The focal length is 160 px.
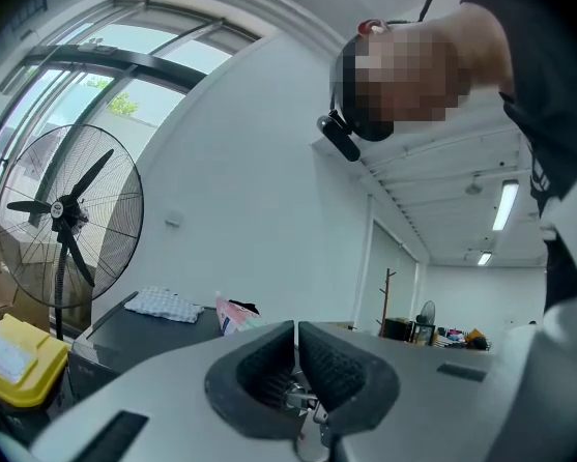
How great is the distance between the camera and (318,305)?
154.8 centimetres

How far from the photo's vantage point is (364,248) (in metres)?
2.128

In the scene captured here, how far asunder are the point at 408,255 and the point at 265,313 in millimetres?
4113

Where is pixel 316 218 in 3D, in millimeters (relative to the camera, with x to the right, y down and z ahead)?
(293, -138, 1622)

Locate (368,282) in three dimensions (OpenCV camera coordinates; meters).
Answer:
(1.284, 0.821, 2.255)

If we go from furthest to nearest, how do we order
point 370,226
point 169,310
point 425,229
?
point 425,229, point 370,226, point 169,310

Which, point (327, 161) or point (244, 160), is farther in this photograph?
point (327, 161)

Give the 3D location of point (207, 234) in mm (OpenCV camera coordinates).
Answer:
(-572, 21, 1046)

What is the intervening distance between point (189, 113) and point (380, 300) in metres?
3.753

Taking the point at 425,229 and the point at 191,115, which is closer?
the point at 191,115

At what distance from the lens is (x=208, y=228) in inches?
41.41

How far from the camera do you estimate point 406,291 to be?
344.7 cm

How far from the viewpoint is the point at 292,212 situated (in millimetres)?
1460

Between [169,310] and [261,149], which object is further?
[261,149]

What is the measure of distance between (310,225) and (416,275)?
4.827 meters

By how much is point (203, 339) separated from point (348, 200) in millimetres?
2041

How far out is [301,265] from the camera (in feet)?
4.822

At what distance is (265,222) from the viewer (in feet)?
4.263

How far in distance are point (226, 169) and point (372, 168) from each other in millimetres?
2085

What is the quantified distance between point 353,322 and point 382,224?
1724 millimetres

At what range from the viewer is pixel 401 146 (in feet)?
5.229

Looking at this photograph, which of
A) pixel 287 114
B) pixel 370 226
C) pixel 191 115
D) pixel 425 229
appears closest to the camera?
pixel 191 115

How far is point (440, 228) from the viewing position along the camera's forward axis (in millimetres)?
2822
